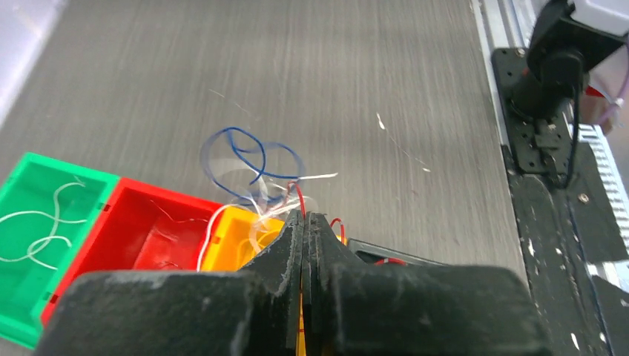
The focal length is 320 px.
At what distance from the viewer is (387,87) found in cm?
45.8

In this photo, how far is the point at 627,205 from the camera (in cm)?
36.6

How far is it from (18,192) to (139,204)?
127mm

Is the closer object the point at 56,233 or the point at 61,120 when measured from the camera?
the point at 56,233

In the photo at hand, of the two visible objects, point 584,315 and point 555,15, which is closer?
point 555,15

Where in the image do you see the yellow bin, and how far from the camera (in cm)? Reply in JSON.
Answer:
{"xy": [231, 239], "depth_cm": 31.4}

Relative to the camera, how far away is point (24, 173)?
0.343 metres

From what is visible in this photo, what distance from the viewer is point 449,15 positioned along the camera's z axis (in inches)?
20.03

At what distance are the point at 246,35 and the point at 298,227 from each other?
48.1 cm

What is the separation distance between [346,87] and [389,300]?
1.492 feet

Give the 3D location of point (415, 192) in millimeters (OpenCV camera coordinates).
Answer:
(123, 17, 390)

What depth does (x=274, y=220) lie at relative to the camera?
1.001 feet

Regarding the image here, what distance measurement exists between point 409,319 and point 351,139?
0.402 m

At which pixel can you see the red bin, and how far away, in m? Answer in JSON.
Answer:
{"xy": [159, 226], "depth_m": 0.386}

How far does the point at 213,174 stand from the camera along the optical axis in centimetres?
41.6

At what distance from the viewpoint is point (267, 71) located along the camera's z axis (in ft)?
1.583

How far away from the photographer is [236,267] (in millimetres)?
330

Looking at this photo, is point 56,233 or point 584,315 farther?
point 56,233

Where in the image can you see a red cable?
[300,195]

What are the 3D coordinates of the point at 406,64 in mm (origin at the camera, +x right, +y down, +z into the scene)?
(136, -168, 473)
